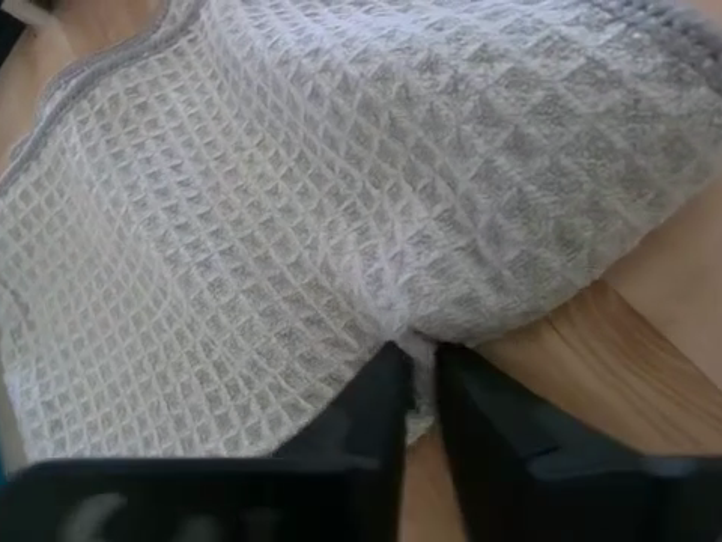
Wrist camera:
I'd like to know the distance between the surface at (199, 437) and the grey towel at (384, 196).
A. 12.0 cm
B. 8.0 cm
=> B
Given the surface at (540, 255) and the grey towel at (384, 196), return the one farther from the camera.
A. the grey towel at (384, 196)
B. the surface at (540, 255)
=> A
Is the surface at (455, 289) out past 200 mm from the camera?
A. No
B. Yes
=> A
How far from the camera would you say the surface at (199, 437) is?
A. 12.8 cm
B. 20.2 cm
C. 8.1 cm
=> A
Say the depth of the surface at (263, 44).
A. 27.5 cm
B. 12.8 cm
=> B
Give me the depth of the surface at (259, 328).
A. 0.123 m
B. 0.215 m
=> A
